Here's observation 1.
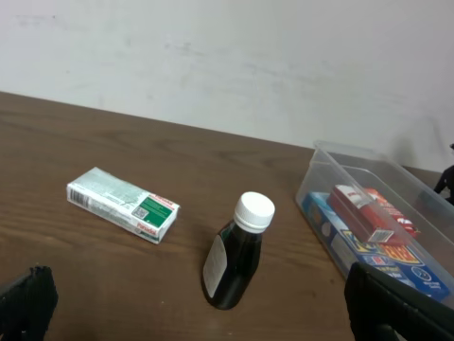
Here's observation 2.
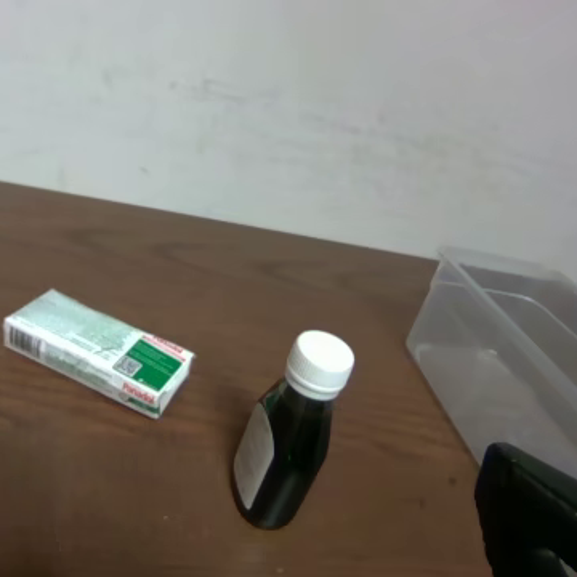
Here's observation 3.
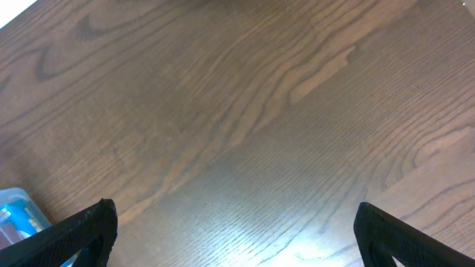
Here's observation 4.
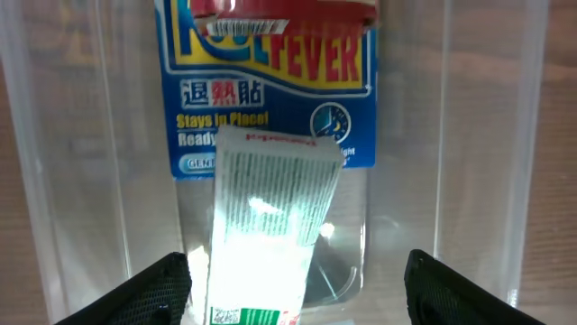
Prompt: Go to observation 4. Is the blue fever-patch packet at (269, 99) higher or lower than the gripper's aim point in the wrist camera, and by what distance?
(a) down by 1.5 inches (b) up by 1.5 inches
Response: (b)

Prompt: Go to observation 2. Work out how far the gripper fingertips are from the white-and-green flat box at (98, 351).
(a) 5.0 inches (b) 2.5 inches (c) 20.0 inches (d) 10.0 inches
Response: (d)

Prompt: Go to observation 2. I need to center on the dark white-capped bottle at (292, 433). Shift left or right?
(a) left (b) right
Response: (b)

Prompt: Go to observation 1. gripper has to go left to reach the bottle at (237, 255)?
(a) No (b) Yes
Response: (a)

